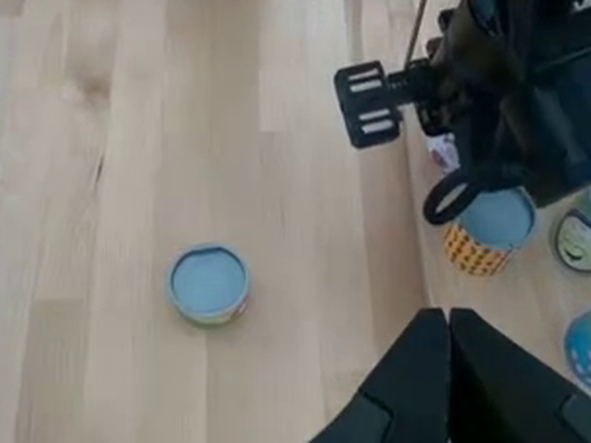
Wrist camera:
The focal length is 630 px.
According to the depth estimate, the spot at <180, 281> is 533 mm from the camera.
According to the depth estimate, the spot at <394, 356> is 83 mm from the camera.
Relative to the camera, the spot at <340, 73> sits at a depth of 432 mm.
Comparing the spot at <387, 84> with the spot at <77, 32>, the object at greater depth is the spot at <77, 32>.
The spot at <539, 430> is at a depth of 61 mm.
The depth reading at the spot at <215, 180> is 604 mm.
